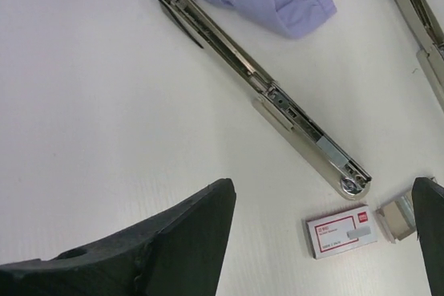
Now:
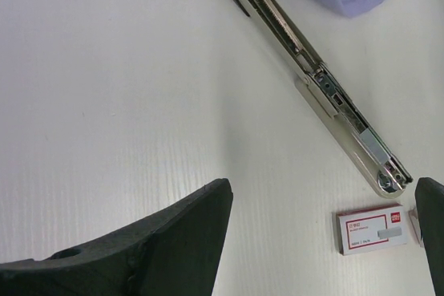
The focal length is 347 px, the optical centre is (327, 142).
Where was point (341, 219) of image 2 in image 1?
[310, 224]
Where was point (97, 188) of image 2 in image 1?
[72, 221]
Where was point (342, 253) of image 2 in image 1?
[314, 257]
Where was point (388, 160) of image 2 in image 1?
[346, 163]
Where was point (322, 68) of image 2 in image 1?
[274, 86]
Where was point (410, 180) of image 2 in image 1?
[370, 179]
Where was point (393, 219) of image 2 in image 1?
[361, 219]
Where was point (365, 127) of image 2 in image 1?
[321, 135]
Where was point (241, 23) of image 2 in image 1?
[195, 55]
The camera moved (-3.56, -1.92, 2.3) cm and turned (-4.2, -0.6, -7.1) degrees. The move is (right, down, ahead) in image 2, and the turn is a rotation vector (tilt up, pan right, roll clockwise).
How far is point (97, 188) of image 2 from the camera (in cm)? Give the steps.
Same point in image 1: (72, 221)
Lens distortion: small
Without the rotation = (72, 221) rotated by (4.2, 0.6, 7.1) degrees = (74, 163)
Parallax in y = 163 - 188 = -25 px
Pixels from centre = 163 - 142 = 21 px
Depth = (focal length · move down - pixels from centre · move ahead) / parallax = (347 · (-1.92) - 21 · 2.3) / (-25) = (-666.24 - 48.3) / (-25) = -714.54 / (-25) = 28.6 cm
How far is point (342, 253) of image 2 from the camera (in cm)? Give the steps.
Same point in image 1: (314, 257)
Lens distortion: small
Without the rotation = (314, 257) rotated by (4.2, 0.6, 7.1) degrees = (306, 227)
Parallax in x = 306 - 342 = -36 px
Pixels from centre = 306 - 327 = -21 px
Depth = (focal length · move right - pixels from centre · move ahead) / parallax = (347 · (-3.56) - (-21) · 2.3) / (-36) = (-1235.32 - (-48.3)) / (-36) = -1187.02 / (-36) = 33.0 cm
